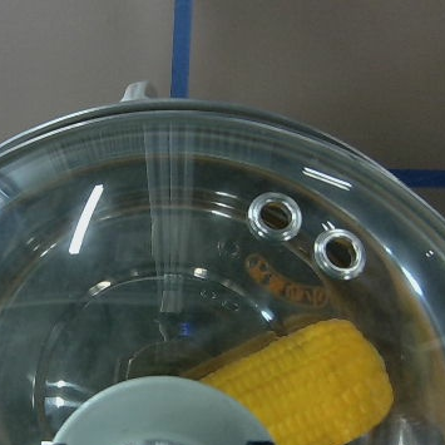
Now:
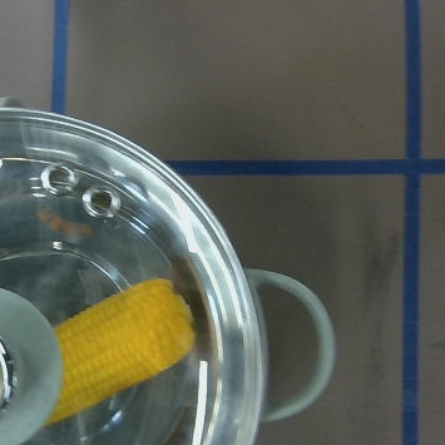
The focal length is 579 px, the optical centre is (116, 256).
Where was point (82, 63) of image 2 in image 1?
[210, 47]
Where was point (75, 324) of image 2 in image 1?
[236, 379]
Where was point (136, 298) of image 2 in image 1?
[318, 348]
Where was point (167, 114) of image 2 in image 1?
[316, 111]
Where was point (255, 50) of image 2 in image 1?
[427, 34]
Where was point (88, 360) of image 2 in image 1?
hidden
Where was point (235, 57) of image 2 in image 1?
[402, 41]
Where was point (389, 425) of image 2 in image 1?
out of view
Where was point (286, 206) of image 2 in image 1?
out of view
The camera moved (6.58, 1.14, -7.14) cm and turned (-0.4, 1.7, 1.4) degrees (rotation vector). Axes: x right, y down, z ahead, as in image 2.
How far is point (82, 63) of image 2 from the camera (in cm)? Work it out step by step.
Same point in image 1: (210, 47)
Lens distortion: small
Corrected for the turn = (210, 47) rotated by (0.4, -1.7, -1.4) degrees = (188, 41)
Shift in x = 188 - 82 = 106 px
Pixels from centre = 188 - 116 = 72 px
Depth = (focal length * move right - pixels from centre * move ahead) / shift = (579 * 6.58 - 72 * (-7.14)) / 106 = (3809.82 - (-514.08)) / 106 = 4323.9 / 106 = 40.8 cm
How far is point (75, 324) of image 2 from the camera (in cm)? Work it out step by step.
Same point in image 1: (236, 379)
Lens distortion: small
Corrected for the turn = (236, 379) rotated by (0.4, -1.7, -1.4) degrees = (221, 371)
Shift in x = 221 - 75 = 146 px
Pixels from centre = 221 - 116 = 105 px
Depth = (focal length * move right - pixels from centre * move ahead) / shift = (579 * 6.58 - 105 * (-7.14)) / 146 = (3809.82 - (-749.7)) / 146 = 4559.52 / 146 = 31.2 cm
